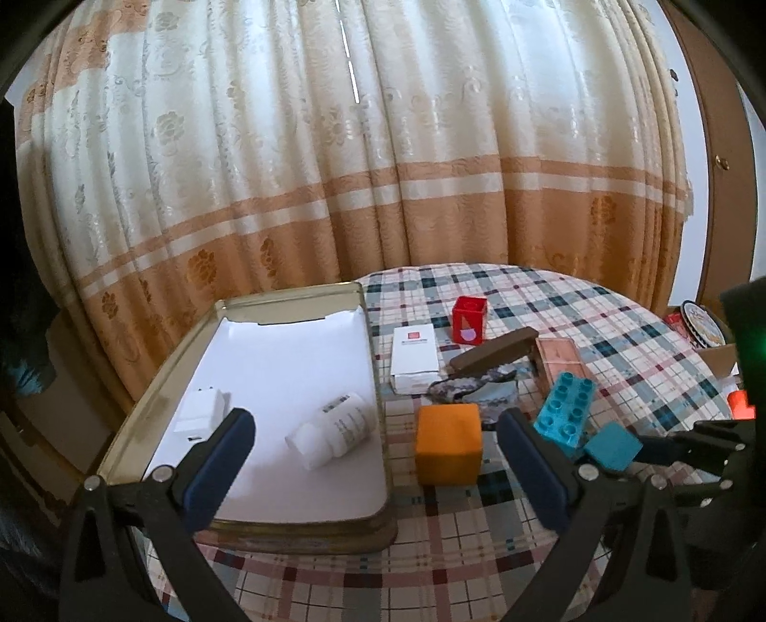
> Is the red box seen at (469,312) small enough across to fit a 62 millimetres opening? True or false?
true
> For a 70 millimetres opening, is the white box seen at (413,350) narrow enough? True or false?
true
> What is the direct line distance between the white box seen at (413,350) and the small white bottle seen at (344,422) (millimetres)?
106 millimetres
